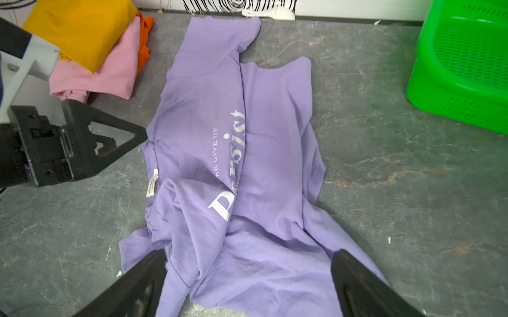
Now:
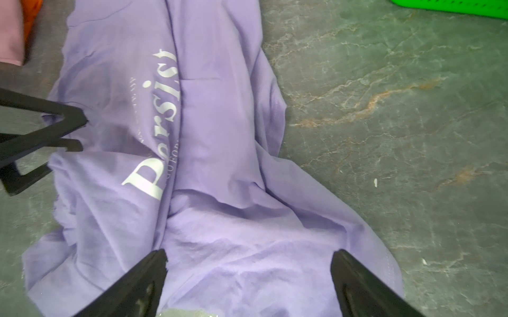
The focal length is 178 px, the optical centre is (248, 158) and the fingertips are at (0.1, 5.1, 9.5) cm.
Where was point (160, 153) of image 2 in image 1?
[232, 188]
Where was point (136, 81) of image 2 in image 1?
[218, 132]
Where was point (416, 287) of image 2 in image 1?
out of view
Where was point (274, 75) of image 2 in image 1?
[317, 142]
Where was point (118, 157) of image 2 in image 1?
[204, 186]
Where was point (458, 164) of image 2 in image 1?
[456, 238]
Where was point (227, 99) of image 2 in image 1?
[282, 157]
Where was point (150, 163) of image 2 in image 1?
[226, 195]
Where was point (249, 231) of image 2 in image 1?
[291, 258]
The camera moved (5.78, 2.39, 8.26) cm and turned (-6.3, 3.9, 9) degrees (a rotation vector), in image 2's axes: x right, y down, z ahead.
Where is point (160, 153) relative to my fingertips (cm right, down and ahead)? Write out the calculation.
Match in image 1: (232, 188)
Lens distortion: small
Corrected for the turn = (232, 188) rotated by (6.3, -3.9, -9) degrees = (223, 171)
Parallax in x = 223 - 160 = 63 px
Pixels from centre = 223 - 248 = -25 px
Depth = (focal length × move right - pixels from centre × move ahead) / parallax = (178 × 5.78 - (-25) × 8.26) / 63 = (1028.84 - (-206.5)) / 63 = 1235.34 / 63 = 19.6 cm
Right of the camera = (x - centre x) × depth / focal length = (160 - 248) × 19.6 / 178 = -9.7 cm
Down from the camera = (y - centre y) × depth / focal length = (153 - 158) × 19.6 / 178 = -0.6 cm
From the fingertips = (right, down, depth) - fingertips = (-9.7, -0.6, 19.6) - (0.1, 5.1, 9.5) = (-9.8, -5.7, 10.1) cm
If I closed now, would that point be between the fingertips? no
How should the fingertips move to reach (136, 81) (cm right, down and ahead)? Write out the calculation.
Match in image 1: (218, 132)
Lens distortion: small
Corrected for the turn = (218, 132) rotated by (6.3, -3.9, -9) degrees = (199, 117)
Parallax in x = 199 - 136 = 63 px
Pixels from centre = 199 - 248 = -49 px
Depth = (focal length × move right - pixels from centre × move ahead) / parallax = (178 × 5.78 - (-49) × 8.26) / 63 = (1028.84 - (-404.74)) / 63 = 1433.58 / 63 = 22.8 cm
Right of the camera ≈ -14.3 cm
Down from the camera ≈ -9.2 cm
From the fingertips = (right, down, depth) - fingertips = (-14.3, -9.2, 22.8) - (0.1, 5.1, 9.5) = (-14.4, -14.3, 13.3) cm
If I closed now, would that point be between the fingertips? no
